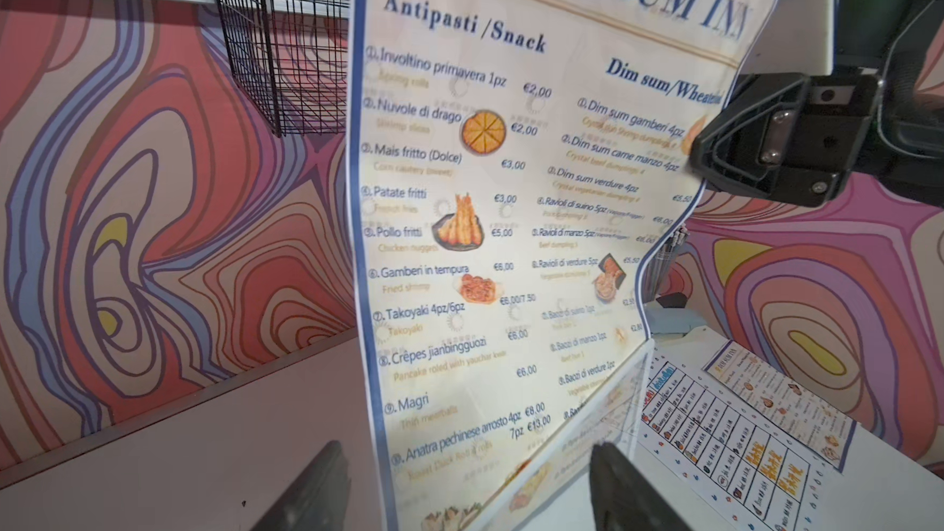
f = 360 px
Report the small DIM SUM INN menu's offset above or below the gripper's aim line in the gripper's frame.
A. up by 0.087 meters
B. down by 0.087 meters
A.

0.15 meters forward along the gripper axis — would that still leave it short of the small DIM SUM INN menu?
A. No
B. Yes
A.

